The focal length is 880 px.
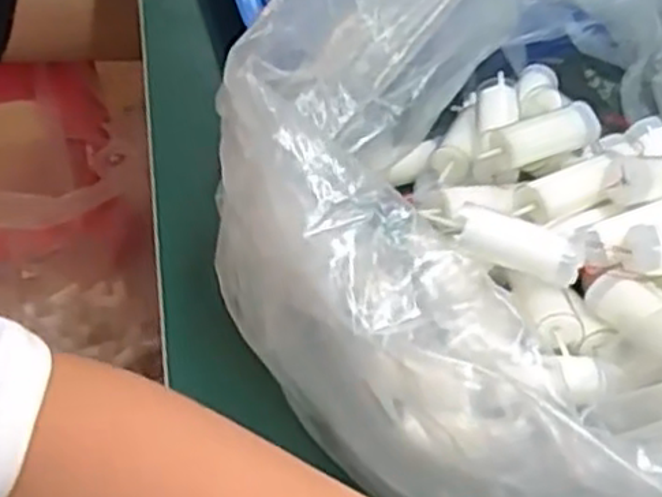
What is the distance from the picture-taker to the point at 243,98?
320 mm

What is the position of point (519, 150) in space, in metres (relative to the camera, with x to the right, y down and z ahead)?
(0.082, -0.043, 0.397)

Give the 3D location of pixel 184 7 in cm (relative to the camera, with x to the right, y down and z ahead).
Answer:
(-9.9, -16.1, 58.5)

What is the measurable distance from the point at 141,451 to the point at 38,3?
0.868m

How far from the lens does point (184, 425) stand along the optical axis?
269 mm

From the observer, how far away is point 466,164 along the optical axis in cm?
42.5

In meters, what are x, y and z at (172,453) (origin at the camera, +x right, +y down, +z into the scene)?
(-0.049, 0.062, 0.264)

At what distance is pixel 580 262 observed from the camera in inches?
14.18

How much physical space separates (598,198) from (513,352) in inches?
5.99

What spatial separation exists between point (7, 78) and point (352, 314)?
944mm

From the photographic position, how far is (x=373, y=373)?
1.049 ft

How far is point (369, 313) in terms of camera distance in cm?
28.7

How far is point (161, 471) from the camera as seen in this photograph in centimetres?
26.2

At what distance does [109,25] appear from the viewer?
1.050m

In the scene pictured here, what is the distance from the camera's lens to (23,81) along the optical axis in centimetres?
109.8
